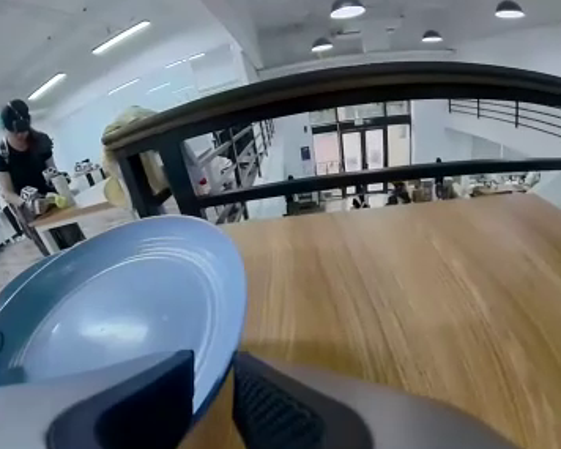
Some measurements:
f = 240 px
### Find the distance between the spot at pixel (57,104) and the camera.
357 centimeters

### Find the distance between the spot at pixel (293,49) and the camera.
505 centimeters

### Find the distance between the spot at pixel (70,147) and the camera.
412 centimeters

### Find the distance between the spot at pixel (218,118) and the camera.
47 centimeters

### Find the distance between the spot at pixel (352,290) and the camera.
28 centimeters

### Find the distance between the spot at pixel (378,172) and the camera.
55 centimeters

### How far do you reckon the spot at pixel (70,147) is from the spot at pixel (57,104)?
109 centimeters

